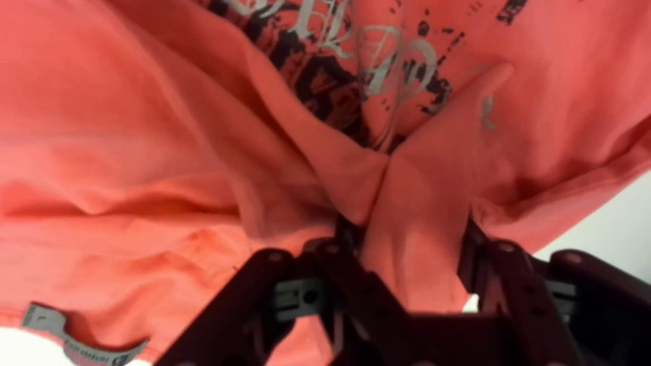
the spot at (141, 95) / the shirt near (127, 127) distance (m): 0.014
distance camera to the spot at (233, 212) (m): 0.163
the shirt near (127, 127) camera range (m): 0.142
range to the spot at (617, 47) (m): 0.139
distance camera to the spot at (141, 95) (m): 0.138
